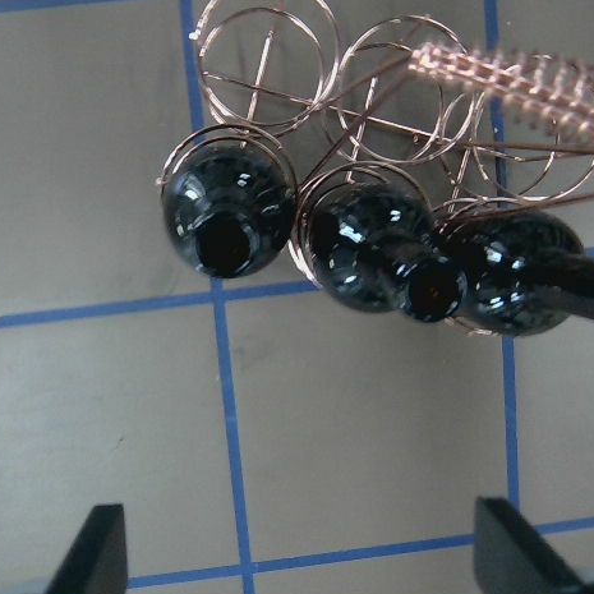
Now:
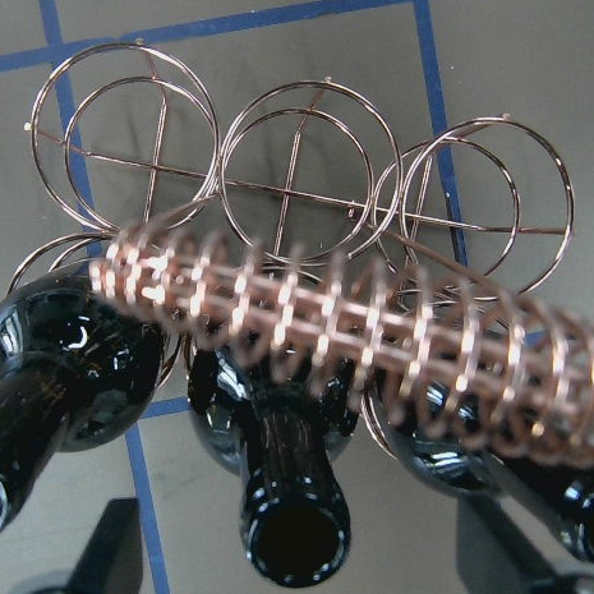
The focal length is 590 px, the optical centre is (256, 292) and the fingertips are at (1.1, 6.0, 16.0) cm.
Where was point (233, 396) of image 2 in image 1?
[352, 241]
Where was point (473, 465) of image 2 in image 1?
[523, 301]
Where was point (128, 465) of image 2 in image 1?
[214, 340]
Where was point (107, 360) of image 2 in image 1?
[265, 207]
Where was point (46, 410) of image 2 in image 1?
[245, 223]
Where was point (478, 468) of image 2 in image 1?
[527, 303]
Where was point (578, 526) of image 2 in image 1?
out of view
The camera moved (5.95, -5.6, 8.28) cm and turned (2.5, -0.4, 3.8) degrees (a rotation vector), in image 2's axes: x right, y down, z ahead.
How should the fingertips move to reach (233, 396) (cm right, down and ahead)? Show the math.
Same point in image 1: (352, 241)
Lens distortion: small
Corrected for the turn = (352, 241) rotated by (-2.5, 0.4, -3.8) degrees = (353, 260)
Disparity in y = 260 - 396 = -136 px
Pixels from centre = 260 - 292 = -32 px
Depth = (focal length * move down - pixels from centre * move ahead) / disparity = (590 * (-5.6) - (-32) * 8.28) / (-136) = (-3304 - (-264.96)) / (-136) = -3039.04 / (-136) = 22.3 cm
Right of the camera = (x - centre x) * depth / focal length = (233 - 256) * 22.3 / 590 = -0.9 cm
Down from the camera = (y - centre y) * depth / focal length = (396 - 292) * 22.3 / 590 = 3.9 cm
Offset = (right, down, depth) - fingertips = (-0.9, 3.9, 22.3) - (1.1, 6.0, 16.0) = (-2.0, -2.1, 6.3) cm
Between the fingers? no
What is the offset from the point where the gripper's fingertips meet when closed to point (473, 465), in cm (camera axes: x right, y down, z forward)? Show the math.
Same point in image 1: (523, 301)
Lens distortion: small
Corrected for the turn = (523, 301) rotated by (-2.5, 0.4, -3.8) degrees = (529, 309)
Disparity in y = 309 - 465 = -156 px
Pixels from centre = 309 - 292 = 17 px
Depth = (focal length * move down - pixels from centre * move ahead) / disparity = (590 * (-5.6) - 17 * 8.28) / (-156) = (-3304 - 140.76) / (-156) = -3444.76 / (-156) = 22.1 cm
Right of the camera = (x - centre x) * depth / focal length = (473 - 256) * 22.1 / 590 = 8.1 cm
Down from the camera = (y - centre y) * depth / focal length = (465 - 292) * 22.1 / 590 = 6.5 cm
Offset = (right, down, depth) - fingertips = (8.1, 6.5, 22.1) - (1.1, 6.0, 16.0) = (7.0, 0.5, 6.1) cm
Between the fingers? no
